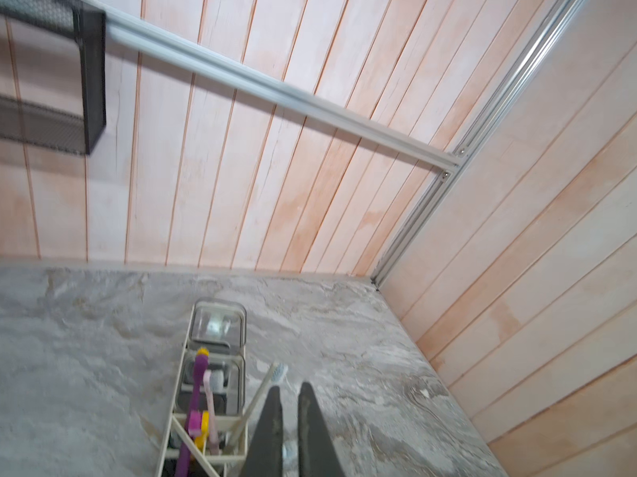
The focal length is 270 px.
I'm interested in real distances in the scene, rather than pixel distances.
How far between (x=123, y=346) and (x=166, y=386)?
0.09 m

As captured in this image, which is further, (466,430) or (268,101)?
(466,430)

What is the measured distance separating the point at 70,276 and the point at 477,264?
2.739ft

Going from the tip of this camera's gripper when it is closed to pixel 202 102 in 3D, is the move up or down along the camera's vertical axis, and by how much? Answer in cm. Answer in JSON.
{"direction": "up", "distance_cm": 25.9}

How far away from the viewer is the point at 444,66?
567 millimetres

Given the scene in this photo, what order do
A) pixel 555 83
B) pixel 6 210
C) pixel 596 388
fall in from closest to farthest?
pixel 6 210, pixel 596 388, pixel 555 83

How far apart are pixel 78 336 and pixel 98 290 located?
87mm

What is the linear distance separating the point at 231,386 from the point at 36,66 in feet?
1.52

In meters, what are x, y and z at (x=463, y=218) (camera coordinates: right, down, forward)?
(0.352, -0.045, 0.704)

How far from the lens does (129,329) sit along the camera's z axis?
39.8 centimetres

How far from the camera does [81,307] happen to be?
38.8cm

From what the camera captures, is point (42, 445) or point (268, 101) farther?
point (268, 101)

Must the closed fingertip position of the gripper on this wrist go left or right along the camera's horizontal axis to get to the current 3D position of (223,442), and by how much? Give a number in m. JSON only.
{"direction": "left", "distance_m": 0.091}

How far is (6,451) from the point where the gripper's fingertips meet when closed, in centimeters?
39.1

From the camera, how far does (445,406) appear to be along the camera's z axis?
0.58 m

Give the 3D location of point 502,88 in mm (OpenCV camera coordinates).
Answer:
(398, -308, 642)

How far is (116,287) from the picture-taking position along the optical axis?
1.445ft

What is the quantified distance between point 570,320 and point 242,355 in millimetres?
595

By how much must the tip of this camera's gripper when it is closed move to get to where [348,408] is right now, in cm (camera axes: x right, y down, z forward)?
(6.1, 22.7, 37.9)

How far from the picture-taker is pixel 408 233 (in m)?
0.79

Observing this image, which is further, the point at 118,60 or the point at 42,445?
the point at 118,60

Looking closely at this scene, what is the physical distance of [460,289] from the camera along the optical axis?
0.69 m

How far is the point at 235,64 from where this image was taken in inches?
15.10

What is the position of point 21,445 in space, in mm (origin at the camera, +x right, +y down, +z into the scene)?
(-325, 212, 253)

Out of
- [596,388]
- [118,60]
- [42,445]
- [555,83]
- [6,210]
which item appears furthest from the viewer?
[555,83]

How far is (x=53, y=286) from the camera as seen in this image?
393 mm

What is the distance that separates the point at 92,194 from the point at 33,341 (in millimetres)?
226
